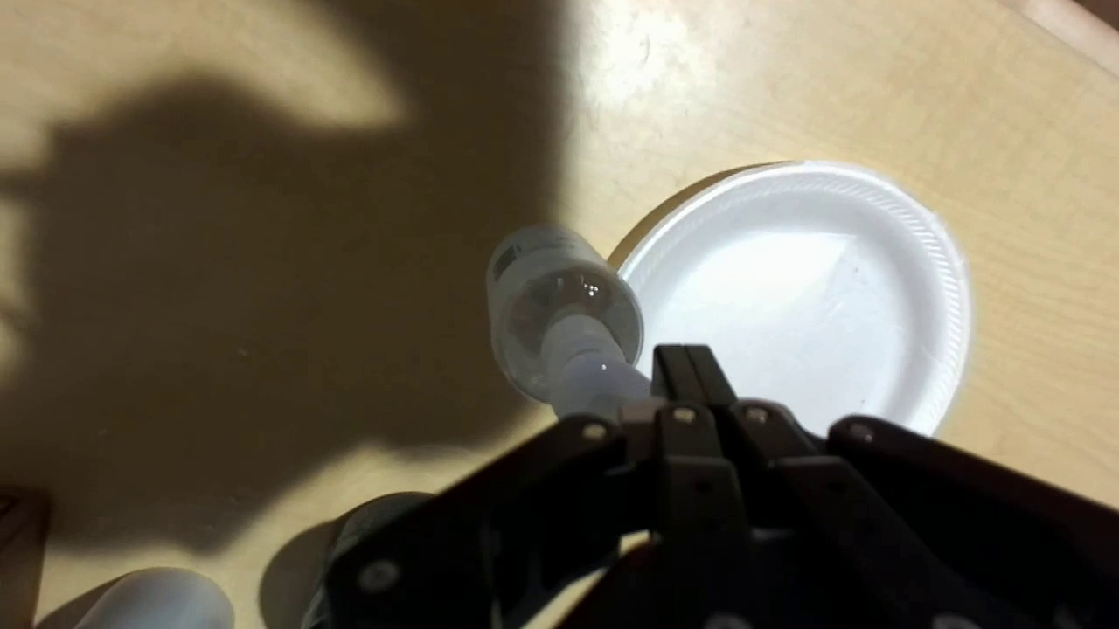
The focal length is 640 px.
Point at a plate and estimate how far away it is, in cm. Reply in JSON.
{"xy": [799, 300], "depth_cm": 35.3}
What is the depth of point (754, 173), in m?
0.317
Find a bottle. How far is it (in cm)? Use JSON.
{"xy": [563, 320], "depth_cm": 22.7}
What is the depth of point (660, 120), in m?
0.315
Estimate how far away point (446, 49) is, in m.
0.290
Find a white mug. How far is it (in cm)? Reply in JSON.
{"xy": [162, 599], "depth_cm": 32.4}
